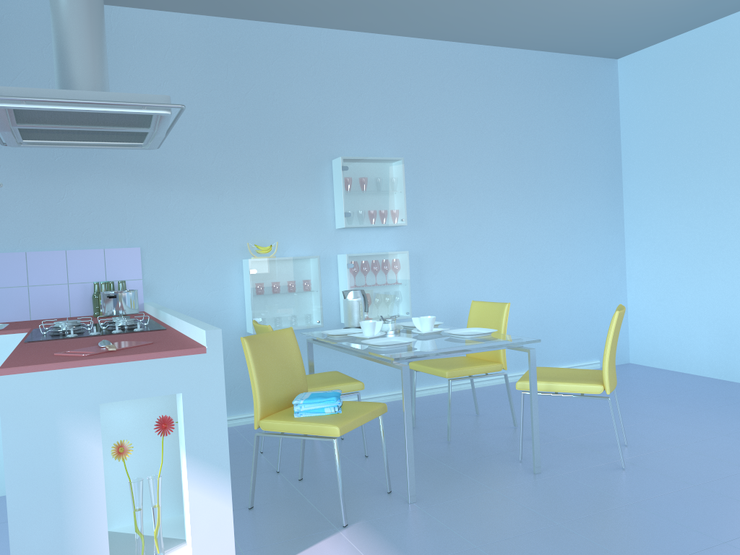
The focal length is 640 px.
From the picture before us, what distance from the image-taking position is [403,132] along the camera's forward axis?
443 cm

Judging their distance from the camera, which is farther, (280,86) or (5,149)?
(280,86)

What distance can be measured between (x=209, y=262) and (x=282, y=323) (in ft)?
1.88

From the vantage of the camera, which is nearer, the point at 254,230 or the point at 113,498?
the point at 113,498

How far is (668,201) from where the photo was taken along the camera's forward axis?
4848mm

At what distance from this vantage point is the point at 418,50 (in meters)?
4.47

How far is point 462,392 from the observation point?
15.0 feet

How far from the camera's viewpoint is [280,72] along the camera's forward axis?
406 centimetres

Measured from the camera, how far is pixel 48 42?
352 cm

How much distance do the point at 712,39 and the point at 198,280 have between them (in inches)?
151

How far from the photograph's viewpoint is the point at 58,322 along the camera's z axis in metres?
2.75

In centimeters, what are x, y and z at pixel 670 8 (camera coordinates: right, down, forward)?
(195, -175, 416)

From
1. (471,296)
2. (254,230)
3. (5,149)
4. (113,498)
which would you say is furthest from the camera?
(471,296)

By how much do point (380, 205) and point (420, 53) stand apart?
1.18m

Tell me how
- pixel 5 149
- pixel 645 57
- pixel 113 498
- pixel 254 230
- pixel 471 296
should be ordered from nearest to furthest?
pixel 113 498 < pixel 5 149 < pixel 254 230 < pixel 471 296 < pixel 645 57

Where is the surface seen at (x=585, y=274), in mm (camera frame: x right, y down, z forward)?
(1722, -26, 5116)

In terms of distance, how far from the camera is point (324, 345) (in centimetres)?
336

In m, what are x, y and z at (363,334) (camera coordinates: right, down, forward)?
(-0.03, 0.29, 3.24)

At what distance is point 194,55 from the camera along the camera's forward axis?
384cm

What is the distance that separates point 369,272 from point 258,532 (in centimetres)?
207

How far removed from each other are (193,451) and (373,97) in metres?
3.02

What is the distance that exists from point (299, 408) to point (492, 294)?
8.29 ft

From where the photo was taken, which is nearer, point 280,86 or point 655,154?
point 280,86
